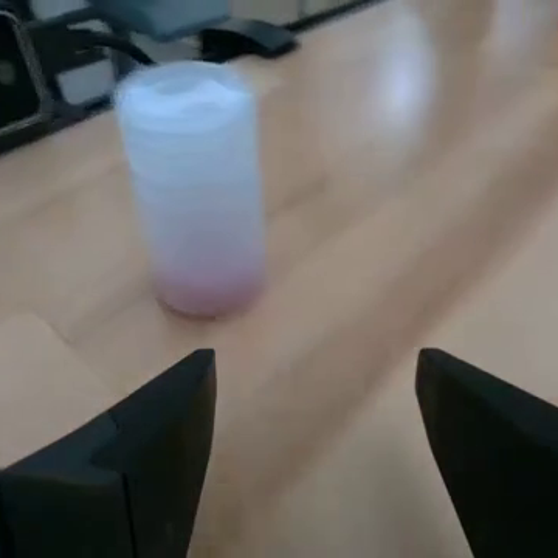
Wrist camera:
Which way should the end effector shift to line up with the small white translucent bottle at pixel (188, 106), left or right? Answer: left
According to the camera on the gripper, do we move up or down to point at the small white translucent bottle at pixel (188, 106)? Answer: up
